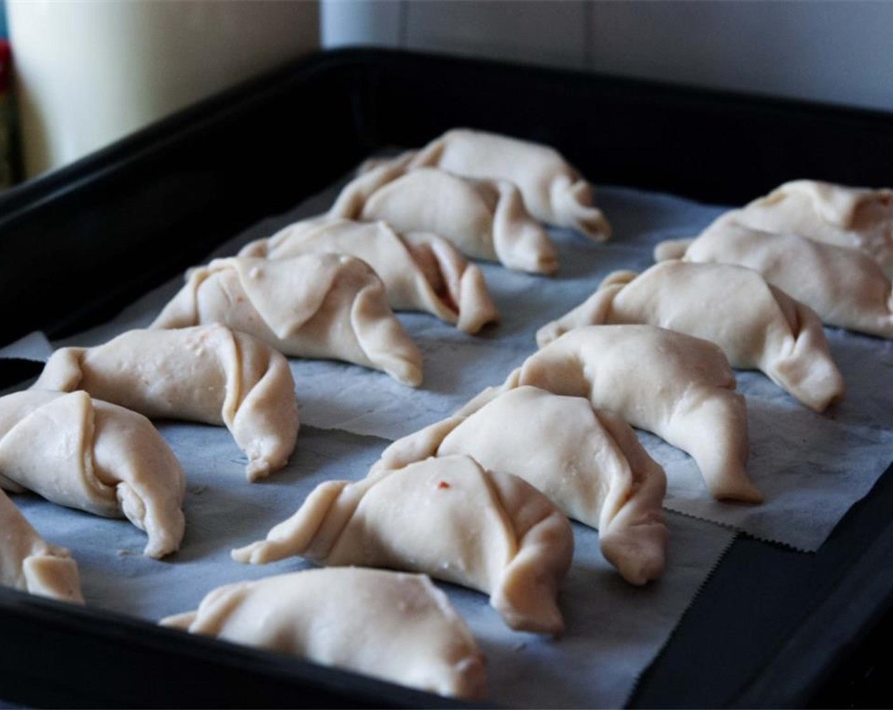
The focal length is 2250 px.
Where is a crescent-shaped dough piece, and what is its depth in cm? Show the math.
Location: (439, 534)
Opposite edges: (236, 550), (571, 553)
Apparent span = √((571 − 236)² + (553 − 550)²) = 335 px
Actual span ≈ 10.5 cm
Depth = focal length × actual span / apparent span = 2250 × 10.5 / 335 = 70.5 cm
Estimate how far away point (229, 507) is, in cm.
76.2
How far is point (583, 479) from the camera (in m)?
0.743
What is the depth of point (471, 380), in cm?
85.7
